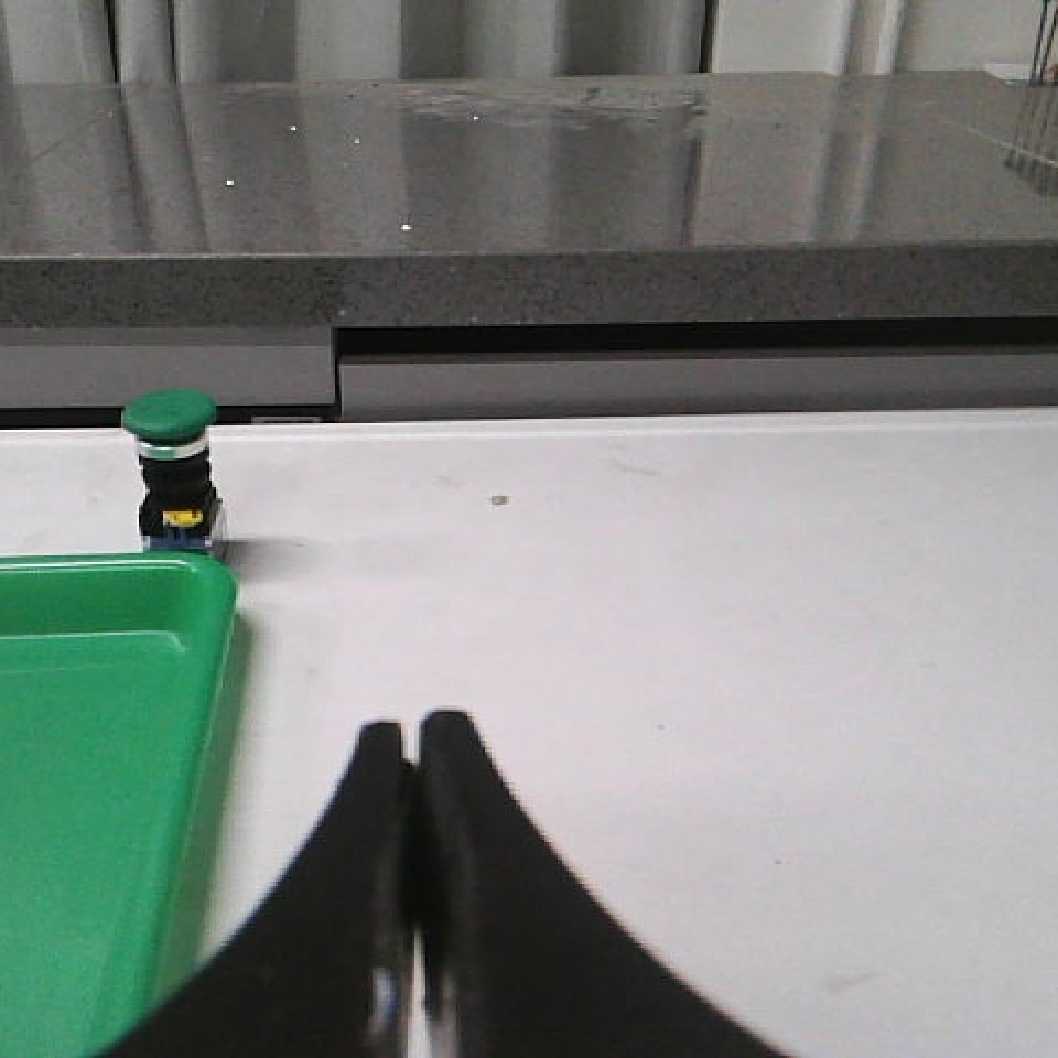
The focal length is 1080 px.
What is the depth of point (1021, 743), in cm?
37.1
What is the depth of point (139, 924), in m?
0.278
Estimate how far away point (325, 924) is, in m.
0.075
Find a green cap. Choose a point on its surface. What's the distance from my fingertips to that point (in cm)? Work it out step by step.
Where the fingertips would meet: pixel (435, 801), depth ≈ 11.7 cm
Green cap: pixel (166, 417), depth ≈ 43.0 cm
Forward = object depth - fingertip depth = 43.0 - 11.7 = 31.3 cm
Right of the fingertips ≈ -9.9 cm
Down from the fingertips ≈ -6.6 cm
Straight-line distance = √(forward² + right² + down²) = √(31.3² + (-9.9)² + (-6.6)²) = 33.5 cm
